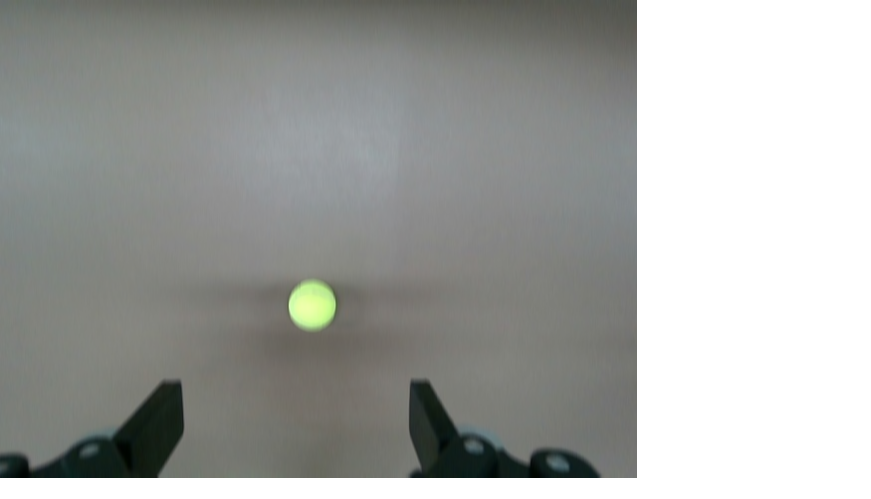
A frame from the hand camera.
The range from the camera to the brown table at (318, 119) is 53.3 cm.
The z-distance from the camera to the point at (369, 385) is 58.3 cm.
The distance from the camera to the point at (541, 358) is 57.3 cm.
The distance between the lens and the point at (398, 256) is 55.7 cm.
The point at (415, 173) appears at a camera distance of 54.1 cm.
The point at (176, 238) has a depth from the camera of 55.7 cm.
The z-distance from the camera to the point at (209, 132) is 53.8 cm.
